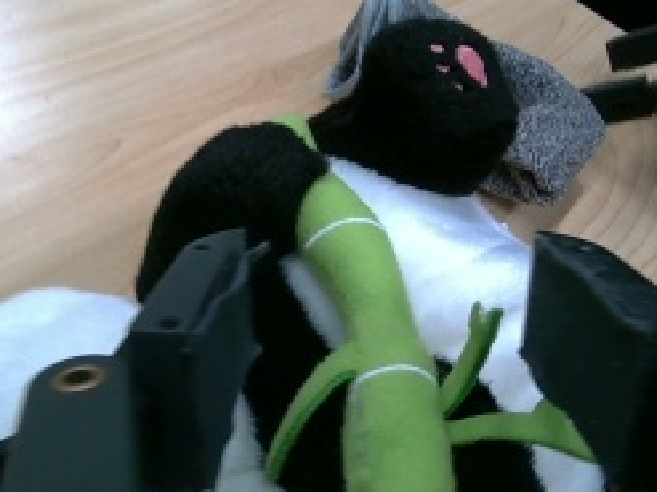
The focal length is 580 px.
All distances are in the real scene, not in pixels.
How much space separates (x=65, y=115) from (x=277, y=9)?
0.17 m

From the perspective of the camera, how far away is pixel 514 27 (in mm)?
438

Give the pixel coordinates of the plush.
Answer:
(421,107)

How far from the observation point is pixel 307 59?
1.161ft

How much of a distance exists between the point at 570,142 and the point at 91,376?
274 mm

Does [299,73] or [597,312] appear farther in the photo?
[299,73]

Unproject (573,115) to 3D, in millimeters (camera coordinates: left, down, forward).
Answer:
(-125, -66, 295)

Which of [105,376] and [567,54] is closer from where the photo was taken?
[105,376]

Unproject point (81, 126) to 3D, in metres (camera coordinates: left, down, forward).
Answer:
(0.121, -0.058, 0.282)

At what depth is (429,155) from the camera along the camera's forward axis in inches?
6.99

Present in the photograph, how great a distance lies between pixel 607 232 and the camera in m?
0.32

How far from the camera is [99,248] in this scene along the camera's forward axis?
242 mm

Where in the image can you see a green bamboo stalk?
(373,347)

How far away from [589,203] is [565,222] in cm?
2.6

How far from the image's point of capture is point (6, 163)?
26.0 centimetres

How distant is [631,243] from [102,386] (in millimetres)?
315

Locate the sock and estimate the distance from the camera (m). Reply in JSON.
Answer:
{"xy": [551, 118], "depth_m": 0.293}

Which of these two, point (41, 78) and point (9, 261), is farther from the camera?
point (41, 78)

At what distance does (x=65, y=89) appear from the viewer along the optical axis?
295 mm

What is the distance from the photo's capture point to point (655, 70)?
411mm
